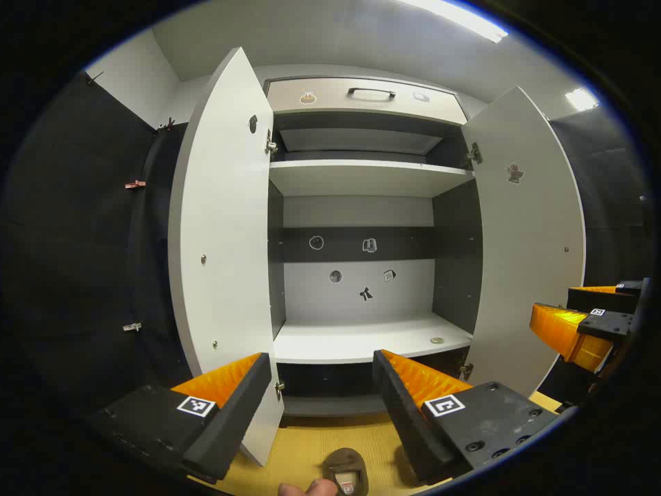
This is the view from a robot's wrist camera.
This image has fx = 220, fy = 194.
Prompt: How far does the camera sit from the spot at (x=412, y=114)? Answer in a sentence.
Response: The distance from the camera to the spot at (x=412, y=114) is 41.2 cm.

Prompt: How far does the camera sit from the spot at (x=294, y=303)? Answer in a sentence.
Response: The distance from the camera to the spot at (x=294, y=303) is 67.3 cm.

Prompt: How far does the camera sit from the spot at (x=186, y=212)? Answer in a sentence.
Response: The distance from the camera to the spot at (x=186, y=212) is 15.4 cm.

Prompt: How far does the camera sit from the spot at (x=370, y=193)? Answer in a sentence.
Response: The distance from the camera to the spot at (x=370, y=193) is 66.7 cm.

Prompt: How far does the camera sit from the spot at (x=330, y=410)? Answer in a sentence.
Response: The distance from the camera to the spot at (x=330, y=410) is 40.3 cm.

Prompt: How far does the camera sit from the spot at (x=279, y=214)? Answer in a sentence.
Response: The distance from the camera to the spot at (x=279, y=214) is 61.3 cm.

